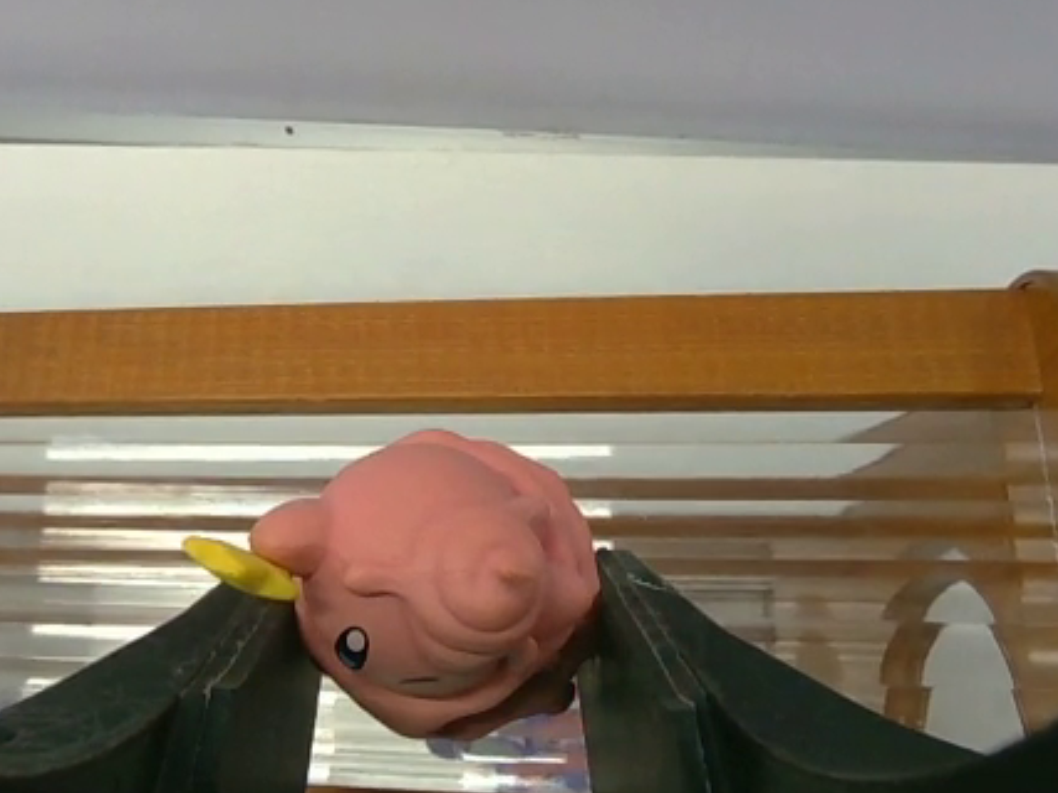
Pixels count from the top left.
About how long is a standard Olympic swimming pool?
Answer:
A standard Olympic swimming pool is 50 metres long.
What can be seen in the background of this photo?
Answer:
There is a brown wooden frame with horizontal slats behind a clear, shiny surface, and a pale area above it.
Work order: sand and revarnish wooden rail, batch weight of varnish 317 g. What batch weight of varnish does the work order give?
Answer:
The work order gives a varnish batch weight of 317 g.
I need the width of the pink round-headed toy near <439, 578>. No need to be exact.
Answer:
about 34 millimeters
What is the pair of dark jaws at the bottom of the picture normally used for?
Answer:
Gripping and holding objects
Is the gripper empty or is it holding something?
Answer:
The gripper is holding something between its two jaws.
